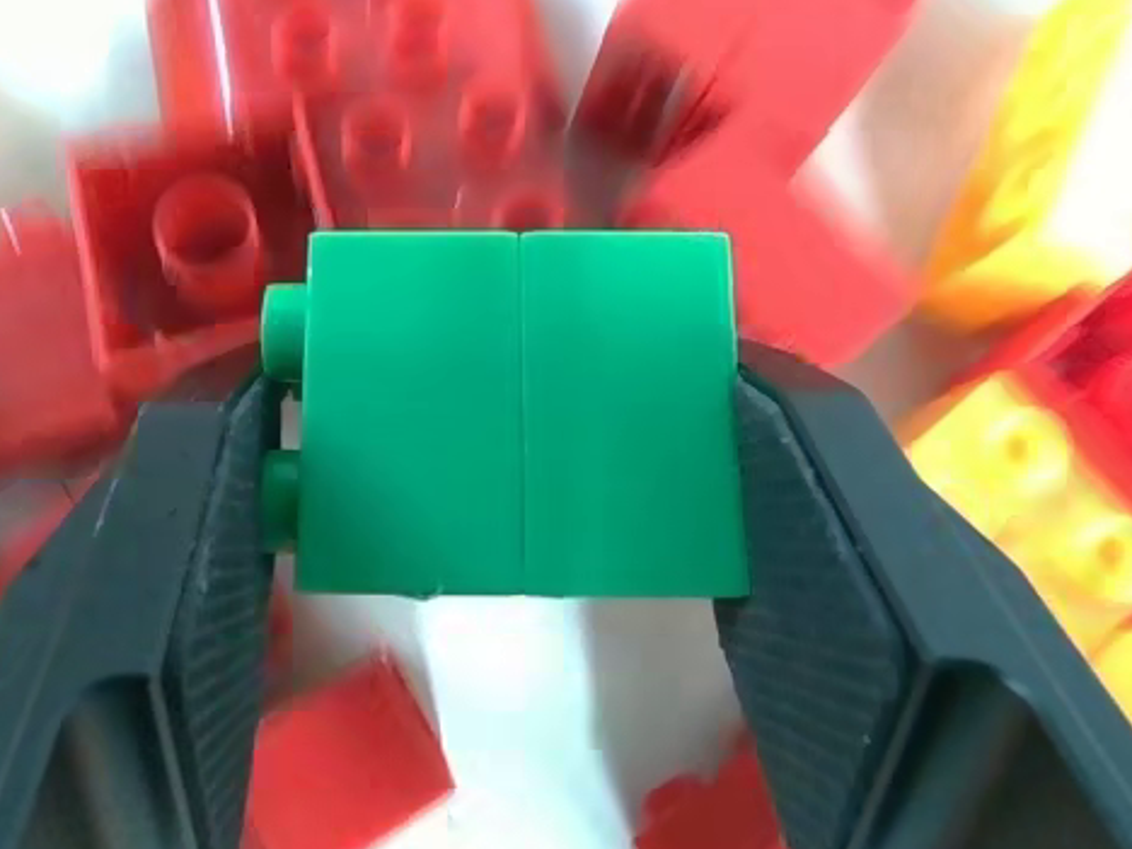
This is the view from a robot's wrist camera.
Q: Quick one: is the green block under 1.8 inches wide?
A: yes
